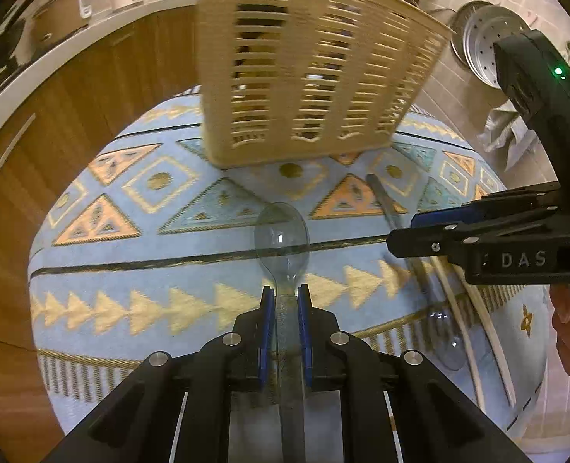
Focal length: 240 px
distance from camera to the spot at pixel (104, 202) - 145 mm
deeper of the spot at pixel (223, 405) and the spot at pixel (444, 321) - The spot at pixel (444, 321)
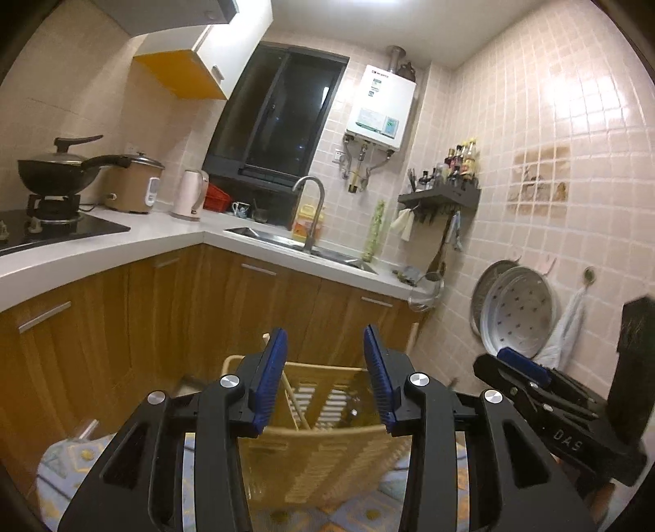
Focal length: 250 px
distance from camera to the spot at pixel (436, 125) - 1279 mm
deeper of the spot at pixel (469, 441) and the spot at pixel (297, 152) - The spot at pixel (297, 152)
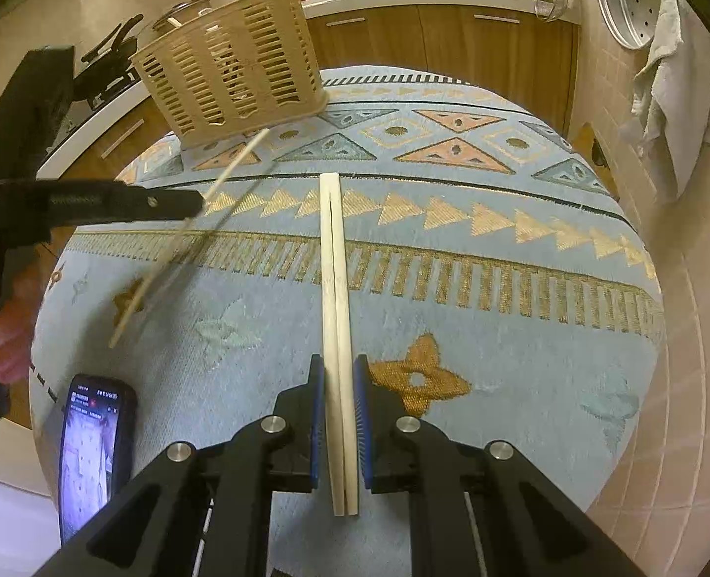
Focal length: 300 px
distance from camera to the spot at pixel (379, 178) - 198 mm
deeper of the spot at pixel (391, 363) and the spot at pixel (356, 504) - The spot at pixel (391, 363)
